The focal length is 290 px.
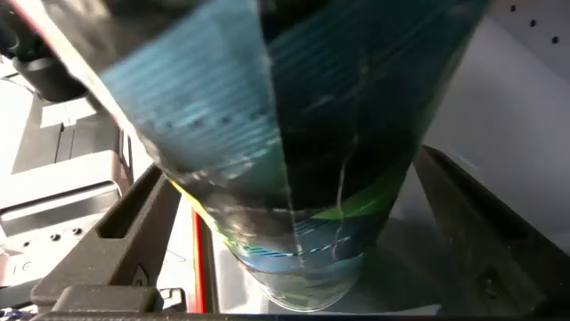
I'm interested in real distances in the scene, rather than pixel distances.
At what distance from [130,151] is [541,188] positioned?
46.1cm

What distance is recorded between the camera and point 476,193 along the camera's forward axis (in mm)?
89

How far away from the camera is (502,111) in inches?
9.42

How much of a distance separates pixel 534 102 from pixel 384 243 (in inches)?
7.12

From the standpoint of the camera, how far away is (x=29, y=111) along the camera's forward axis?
17.18 inches

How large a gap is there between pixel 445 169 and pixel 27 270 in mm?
409

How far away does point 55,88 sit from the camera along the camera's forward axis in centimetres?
41.5

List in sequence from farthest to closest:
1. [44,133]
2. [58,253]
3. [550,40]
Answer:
[44,133]
[58,253]
[550,40]

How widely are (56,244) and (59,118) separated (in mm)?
199

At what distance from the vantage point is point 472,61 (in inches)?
10.89

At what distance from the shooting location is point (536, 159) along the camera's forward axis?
0.698 feet

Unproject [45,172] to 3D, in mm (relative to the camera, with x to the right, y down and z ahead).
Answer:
(-309, 17, 372)

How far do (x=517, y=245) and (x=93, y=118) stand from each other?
1.632 feet

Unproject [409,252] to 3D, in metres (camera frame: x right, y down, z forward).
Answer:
(0.081, 0.061, 0.190)

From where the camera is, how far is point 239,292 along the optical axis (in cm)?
18.2

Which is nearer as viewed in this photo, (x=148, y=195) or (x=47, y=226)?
(x=148, y=195)

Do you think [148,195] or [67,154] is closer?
[148,195]

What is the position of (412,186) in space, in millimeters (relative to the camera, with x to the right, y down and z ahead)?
(93, 20, 212)

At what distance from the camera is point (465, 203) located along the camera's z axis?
87 millimetres

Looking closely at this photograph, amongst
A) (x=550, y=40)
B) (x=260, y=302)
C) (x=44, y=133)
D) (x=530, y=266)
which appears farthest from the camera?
(x=44, y=133)

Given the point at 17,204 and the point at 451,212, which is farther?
the point at 17,204

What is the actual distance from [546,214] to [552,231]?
0.012 m

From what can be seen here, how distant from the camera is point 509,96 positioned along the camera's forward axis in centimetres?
24.7
